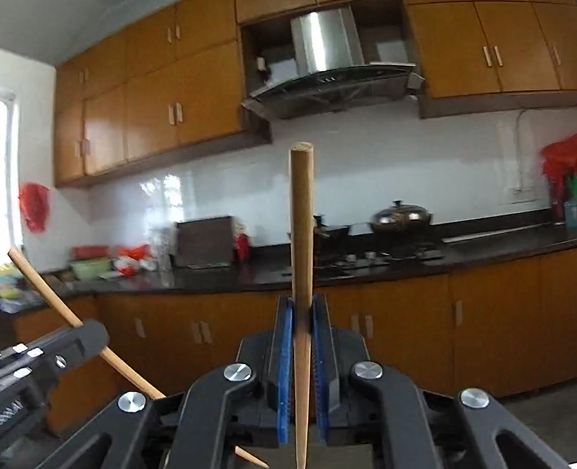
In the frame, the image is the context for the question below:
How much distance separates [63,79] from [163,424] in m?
2.87

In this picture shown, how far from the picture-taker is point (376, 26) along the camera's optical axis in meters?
1.75

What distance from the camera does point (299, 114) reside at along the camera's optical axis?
189.2 cm

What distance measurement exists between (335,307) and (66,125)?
2.20m

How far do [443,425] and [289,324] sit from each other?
56mm

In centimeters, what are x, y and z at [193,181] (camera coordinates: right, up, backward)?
(-62.9, 34.7, -218.5)

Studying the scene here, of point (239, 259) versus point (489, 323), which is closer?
point (489, 323)

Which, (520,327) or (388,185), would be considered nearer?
(520,327)

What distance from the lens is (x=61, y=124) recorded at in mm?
2037

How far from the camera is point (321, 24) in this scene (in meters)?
1.54

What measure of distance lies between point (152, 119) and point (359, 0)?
4.356ft

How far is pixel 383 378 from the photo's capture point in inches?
2.94

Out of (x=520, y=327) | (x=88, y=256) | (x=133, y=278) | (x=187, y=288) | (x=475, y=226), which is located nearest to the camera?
(x=520, y=327)

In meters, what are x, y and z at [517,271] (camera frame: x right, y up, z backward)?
(0.939, -0.164, -1.177)

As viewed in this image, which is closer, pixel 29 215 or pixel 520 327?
pixel 520 327

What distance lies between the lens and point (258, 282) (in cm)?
148.8

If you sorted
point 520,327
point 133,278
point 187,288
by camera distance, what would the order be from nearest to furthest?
point 520,327, point 187,288, point 133,278

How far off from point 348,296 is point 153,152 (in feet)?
4.32

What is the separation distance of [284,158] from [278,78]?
1.663ft

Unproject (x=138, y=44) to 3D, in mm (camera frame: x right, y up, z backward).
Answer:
(-977, 1197, -1798)

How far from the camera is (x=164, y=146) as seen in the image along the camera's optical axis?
1.79 meters

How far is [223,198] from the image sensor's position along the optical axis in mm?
2128

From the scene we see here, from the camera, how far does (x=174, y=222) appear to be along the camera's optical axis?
2209mm
